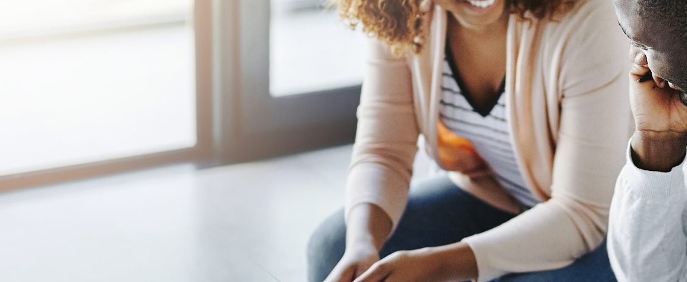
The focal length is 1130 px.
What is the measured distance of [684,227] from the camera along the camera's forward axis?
1364mm

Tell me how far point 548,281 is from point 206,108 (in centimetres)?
174

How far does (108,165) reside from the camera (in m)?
2.99

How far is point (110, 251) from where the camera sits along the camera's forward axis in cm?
255

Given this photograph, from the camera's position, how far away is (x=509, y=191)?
1.78 meters

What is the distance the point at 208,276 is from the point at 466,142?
86 cm

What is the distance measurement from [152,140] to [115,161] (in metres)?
0.16

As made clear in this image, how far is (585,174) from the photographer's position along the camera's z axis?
1514mm

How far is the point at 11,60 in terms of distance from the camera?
11.8 feet

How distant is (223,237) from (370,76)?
97cm

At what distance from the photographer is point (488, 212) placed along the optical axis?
178cm

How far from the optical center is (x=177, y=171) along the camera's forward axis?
119 inches

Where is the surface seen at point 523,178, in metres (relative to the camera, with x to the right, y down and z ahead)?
(0.27, 0.06, 1.67)

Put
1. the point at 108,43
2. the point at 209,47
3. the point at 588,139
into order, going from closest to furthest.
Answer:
the point at 588,139 → the point at 209,47 → the point at 108,43

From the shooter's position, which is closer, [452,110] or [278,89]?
[452,110]

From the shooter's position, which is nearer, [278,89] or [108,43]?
[278,89]

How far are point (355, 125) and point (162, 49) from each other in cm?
84

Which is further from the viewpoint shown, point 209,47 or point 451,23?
point 209,47

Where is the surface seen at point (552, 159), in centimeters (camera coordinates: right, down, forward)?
(30, 3, 160)

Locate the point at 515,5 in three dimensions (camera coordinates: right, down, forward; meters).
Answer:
(0.24, -0.19, 1.55)

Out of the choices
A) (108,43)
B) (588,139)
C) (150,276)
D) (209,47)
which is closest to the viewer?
(588,139)

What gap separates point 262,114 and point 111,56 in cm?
80

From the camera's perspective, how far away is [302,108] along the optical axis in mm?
3143
